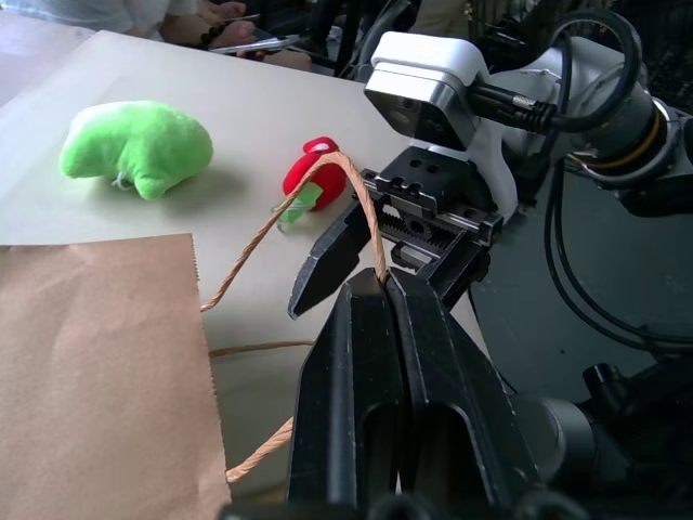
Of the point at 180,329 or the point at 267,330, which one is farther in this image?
the point at 267,330

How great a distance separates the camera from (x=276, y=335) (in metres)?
0.250

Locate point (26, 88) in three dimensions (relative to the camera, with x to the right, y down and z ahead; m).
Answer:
(-0.312, -0.171, 0.407)

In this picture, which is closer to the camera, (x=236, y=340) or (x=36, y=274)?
(x=36, y=274)

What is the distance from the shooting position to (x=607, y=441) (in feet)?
1.282

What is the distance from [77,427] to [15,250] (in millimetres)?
86

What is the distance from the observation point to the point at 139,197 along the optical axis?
0.324m

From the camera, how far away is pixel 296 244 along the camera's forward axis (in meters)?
0.328

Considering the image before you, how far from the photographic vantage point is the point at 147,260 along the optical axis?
7.00 inches

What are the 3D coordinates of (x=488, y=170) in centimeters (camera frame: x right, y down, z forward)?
(6.7, -4.5, 20.3)

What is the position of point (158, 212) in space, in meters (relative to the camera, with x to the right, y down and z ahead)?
(-0.141, -0.039, 0.316)

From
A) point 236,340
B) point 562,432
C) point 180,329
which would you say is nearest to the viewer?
point 180,329

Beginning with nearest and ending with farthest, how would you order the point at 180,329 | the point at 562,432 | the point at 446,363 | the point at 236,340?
the point at 446,363 → the point at 180,329 → the point at 236,340 → the point at 562,432

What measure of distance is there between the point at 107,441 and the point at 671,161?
13.68 inches

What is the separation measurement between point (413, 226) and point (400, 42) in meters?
0.079

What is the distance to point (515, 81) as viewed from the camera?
0.219m

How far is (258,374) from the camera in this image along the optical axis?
0.752 feet

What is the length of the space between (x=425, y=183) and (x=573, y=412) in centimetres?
32.9

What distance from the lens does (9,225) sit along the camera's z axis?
0.910ft

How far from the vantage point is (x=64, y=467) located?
0.123 m

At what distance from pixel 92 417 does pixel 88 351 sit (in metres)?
0.026

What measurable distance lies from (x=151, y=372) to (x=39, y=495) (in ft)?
0.144

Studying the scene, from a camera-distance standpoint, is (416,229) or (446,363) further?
(416,229)
